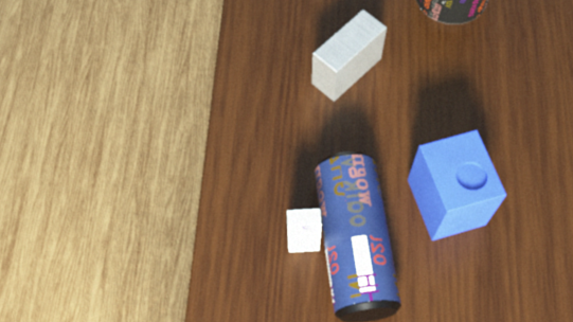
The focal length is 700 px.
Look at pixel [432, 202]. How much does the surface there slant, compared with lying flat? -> 90°
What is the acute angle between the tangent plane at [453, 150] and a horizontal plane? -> 0°
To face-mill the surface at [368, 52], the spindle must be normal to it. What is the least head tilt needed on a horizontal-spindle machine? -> 1°
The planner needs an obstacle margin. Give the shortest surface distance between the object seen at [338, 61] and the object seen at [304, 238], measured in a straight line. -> 135 mm
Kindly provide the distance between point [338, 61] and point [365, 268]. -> 191 mm
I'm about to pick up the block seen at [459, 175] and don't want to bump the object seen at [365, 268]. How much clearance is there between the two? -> 31 mm
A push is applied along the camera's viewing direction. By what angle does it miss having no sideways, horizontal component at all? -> 26°
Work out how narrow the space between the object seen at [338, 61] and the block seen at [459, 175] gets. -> 103 mm
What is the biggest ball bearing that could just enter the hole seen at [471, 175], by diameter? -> 25 mm
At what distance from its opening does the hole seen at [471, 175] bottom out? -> 4 mm
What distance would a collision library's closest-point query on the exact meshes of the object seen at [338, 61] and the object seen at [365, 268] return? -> 77 mm
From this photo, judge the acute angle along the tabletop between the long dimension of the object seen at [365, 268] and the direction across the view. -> 84°
